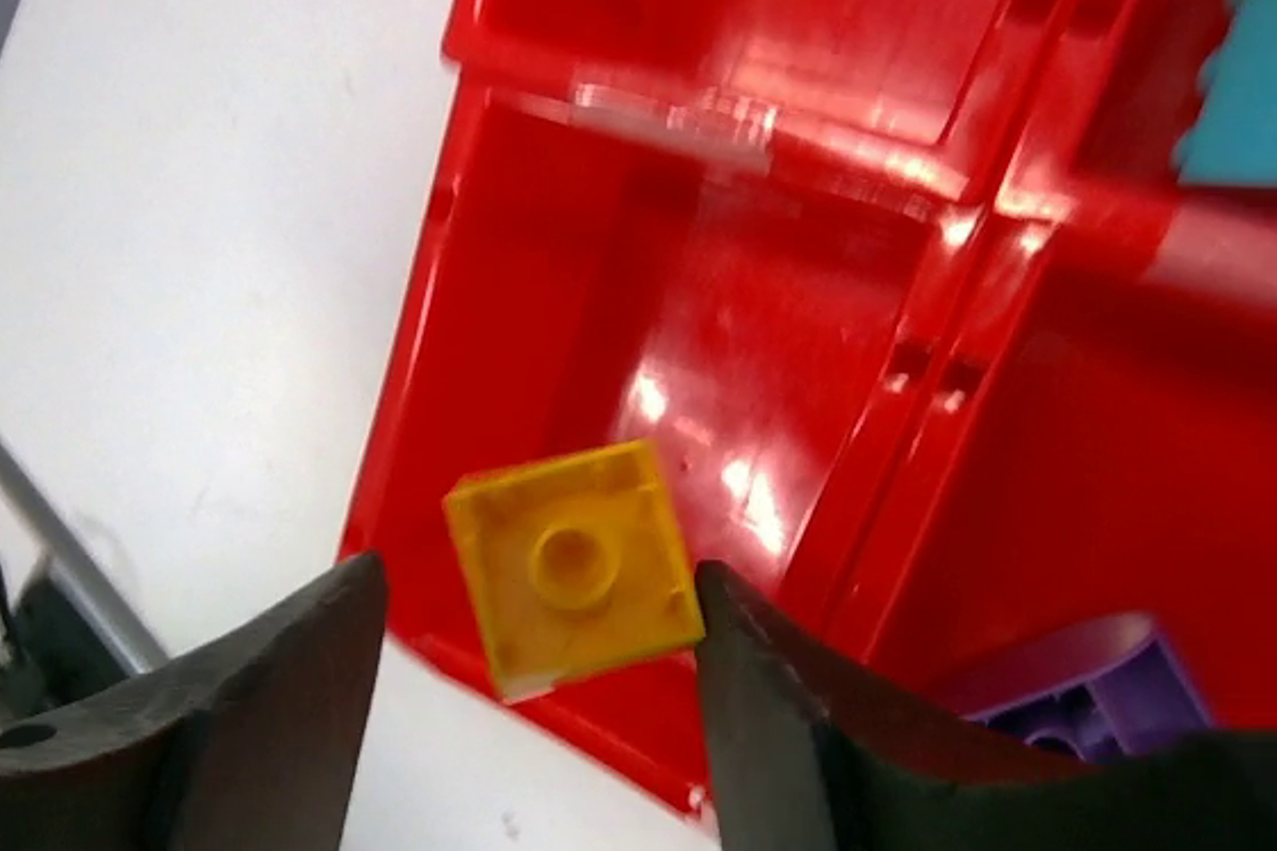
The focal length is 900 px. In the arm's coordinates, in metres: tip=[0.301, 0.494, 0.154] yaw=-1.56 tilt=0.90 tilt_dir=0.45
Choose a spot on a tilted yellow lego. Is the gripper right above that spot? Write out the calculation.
Tilted yellow lego: pixel (572, 567)
Spot straight below the gripper: (534, 579)
Gap right in the image ≈ 0.013 m
Gap up in the image ≈ 0.005 m
Image right, in the arm's axes = (cos(yaw), sin(yaw)) = (cos(-1.56), sin(-1.56)) = (0.011, -1.000)
Image up, in the arm's axes = (-sin(yaw), cos(yaw)) = (1.000, 0.011)
Move = gap right × image right + gap up × image up = 0.013 × (0.011, -1.000) + 0.005 × (1.000, 0.011) = (0.005, -0.013) m
Target = tip + move = (0.301, 0.494) + (0.005, -0.013) = (0.306, 0.481) m
Distance to move = √(0.005² + (-0.013)²) = 0.014 m
Lined up (within 0.02 m)? 0.014 < 0.02, so yes
